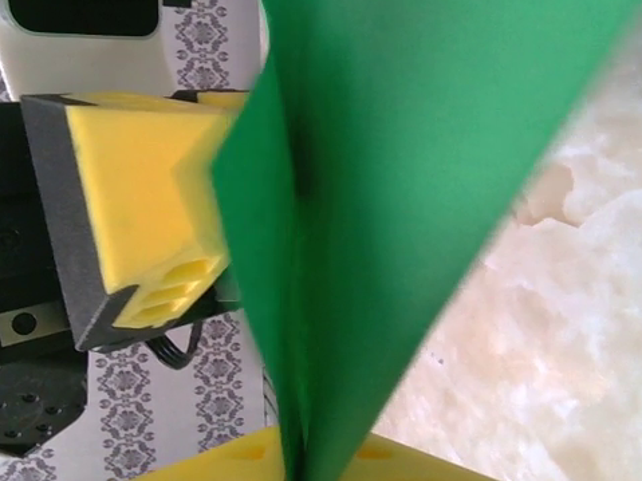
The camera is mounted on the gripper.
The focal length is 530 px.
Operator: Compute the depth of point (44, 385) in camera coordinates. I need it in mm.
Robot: ~224 millimetres.
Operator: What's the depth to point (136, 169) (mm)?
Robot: ~92 millimetres.
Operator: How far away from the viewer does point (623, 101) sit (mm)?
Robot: ~192 millimetres.
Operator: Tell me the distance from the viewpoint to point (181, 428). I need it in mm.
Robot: ~765 millimetres.
